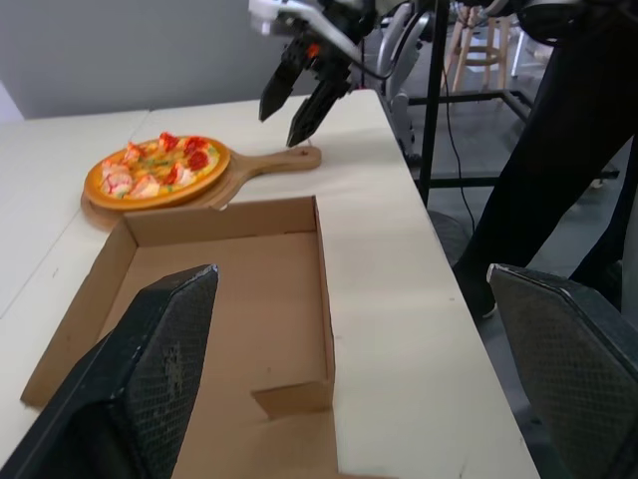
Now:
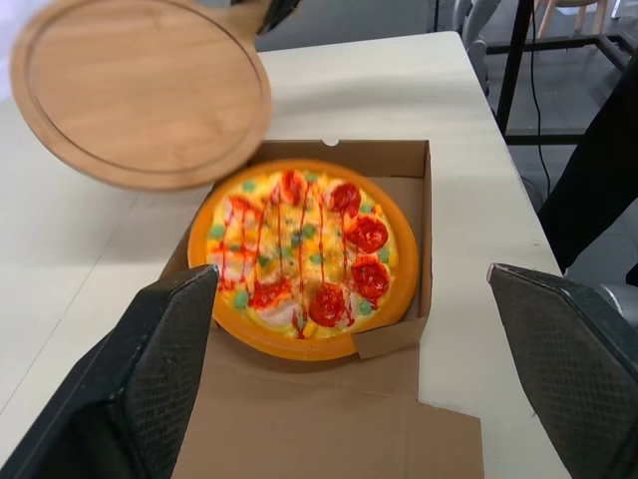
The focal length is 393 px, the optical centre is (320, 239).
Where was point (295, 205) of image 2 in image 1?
hidden
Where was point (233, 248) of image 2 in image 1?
hidden
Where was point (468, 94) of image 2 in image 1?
[384, 150]
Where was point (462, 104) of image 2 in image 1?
[379, 160]
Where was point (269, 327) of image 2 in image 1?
hidden
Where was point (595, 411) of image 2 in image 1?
on the gripper
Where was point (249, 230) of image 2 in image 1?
hidden
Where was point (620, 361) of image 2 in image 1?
on the gripper
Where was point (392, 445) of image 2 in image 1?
out of view
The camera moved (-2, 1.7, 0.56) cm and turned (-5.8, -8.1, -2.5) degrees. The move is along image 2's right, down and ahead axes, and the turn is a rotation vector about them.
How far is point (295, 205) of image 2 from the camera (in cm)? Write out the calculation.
Match in image 1: hidden, so can't triangulate
Depth by eye ≈ 31.0 cm
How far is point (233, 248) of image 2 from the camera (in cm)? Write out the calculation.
Match in image 1: hidden, so can't triangulate
Depth by eye ≈ 28.7 cm
